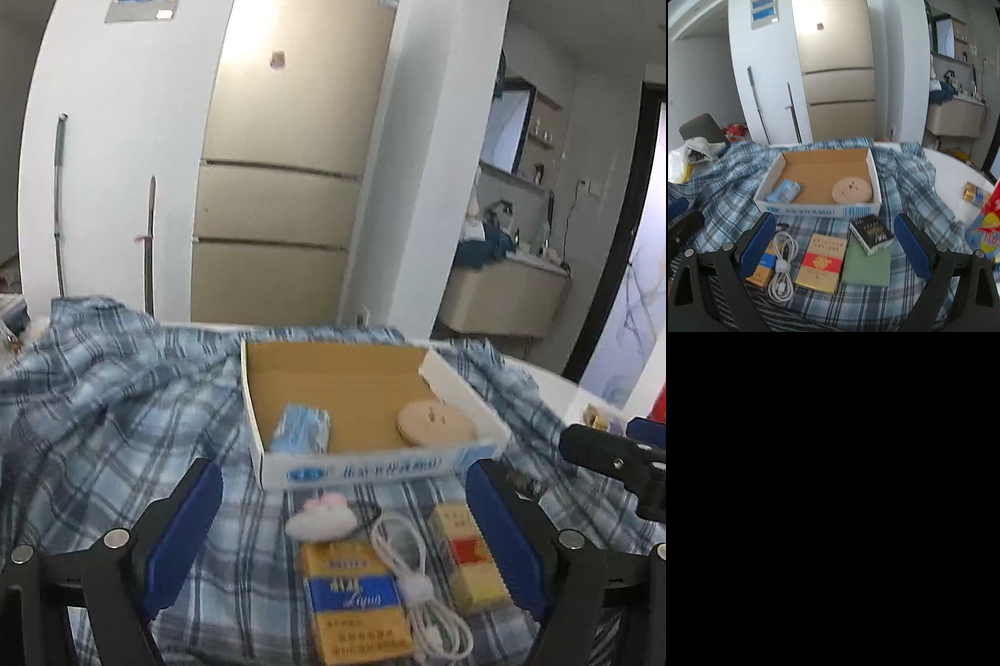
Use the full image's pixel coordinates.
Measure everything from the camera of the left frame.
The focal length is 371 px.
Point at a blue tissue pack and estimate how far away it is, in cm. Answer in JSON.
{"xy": [303, 430], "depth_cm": 30.0}
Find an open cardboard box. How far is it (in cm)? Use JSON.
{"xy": [363, 473], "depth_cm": 28.7}
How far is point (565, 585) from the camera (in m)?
0.06
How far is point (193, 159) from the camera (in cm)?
129.3
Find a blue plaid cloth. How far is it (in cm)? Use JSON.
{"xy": [75, 439], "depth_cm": 24.4}
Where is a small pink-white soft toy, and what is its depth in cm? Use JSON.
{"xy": [321, 514], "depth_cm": 21.8}
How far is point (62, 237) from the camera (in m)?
1.23
